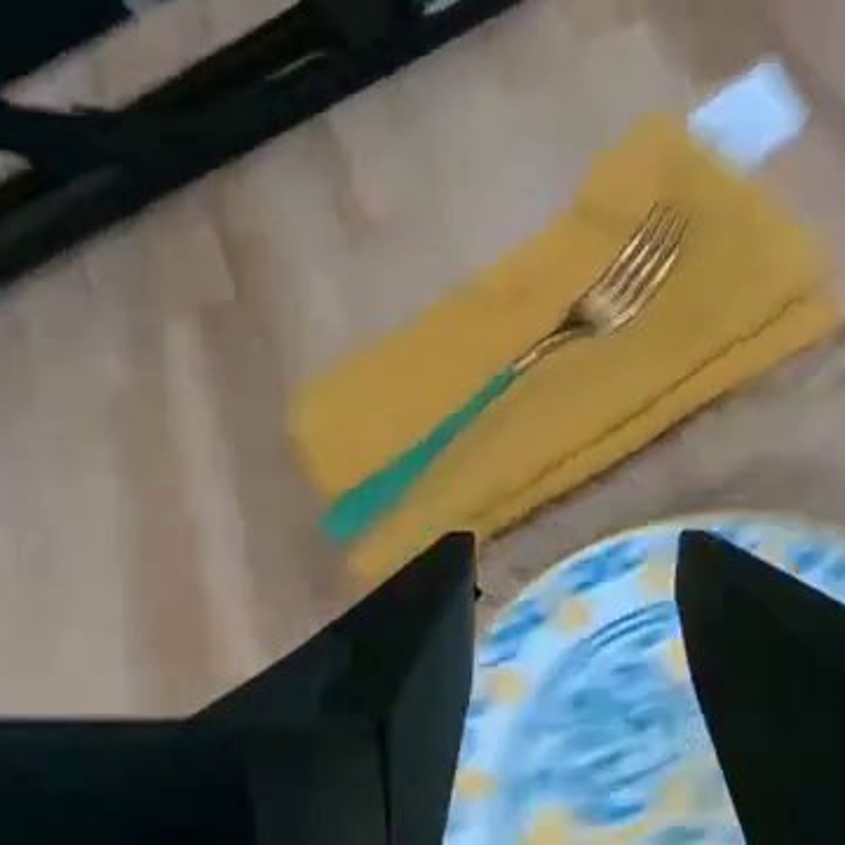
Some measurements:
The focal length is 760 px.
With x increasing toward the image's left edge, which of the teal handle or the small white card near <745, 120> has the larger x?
the teal handle
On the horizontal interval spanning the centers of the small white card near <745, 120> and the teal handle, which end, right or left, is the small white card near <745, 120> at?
right
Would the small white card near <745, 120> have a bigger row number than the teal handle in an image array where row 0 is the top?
no
